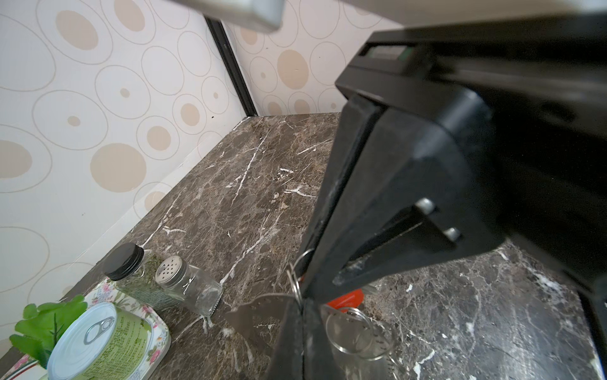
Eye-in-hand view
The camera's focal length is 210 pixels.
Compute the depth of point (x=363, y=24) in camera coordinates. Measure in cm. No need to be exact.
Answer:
49cm.
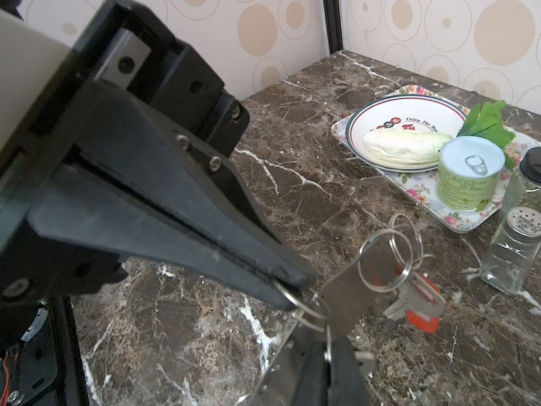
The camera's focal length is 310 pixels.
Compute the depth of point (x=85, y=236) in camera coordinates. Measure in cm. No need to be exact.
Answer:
10cm.
